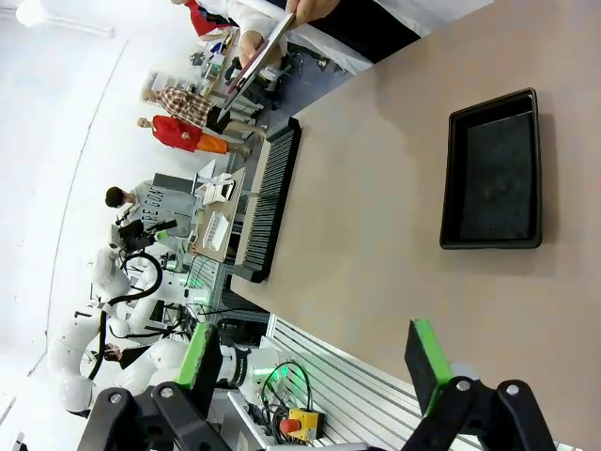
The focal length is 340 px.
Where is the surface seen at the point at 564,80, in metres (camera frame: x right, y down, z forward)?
(0.318, -0.184, 0.289)

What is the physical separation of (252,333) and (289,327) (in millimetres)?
1651

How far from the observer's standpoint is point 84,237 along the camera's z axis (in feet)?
13.82

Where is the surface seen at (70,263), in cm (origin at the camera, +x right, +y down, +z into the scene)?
(-338.5, 45.4, 411.0)

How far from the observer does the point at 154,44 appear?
449.0cm

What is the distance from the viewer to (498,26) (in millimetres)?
388

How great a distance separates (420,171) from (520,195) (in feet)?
0.63

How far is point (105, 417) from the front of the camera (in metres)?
0.08

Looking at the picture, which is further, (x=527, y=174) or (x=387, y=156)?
(x=387, y=156)

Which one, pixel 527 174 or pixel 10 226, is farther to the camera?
pixel 10 226

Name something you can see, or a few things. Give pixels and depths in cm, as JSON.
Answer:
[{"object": "tray", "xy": [492, 174], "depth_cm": 36.5}]

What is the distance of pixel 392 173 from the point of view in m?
0.56

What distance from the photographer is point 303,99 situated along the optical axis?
328.9 cm

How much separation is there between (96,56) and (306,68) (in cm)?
339.7

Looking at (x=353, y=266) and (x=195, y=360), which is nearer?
(x=195, y=360)

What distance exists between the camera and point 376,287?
0.53 metres

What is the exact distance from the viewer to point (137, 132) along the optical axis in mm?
4539

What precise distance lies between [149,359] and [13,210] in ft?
15.16
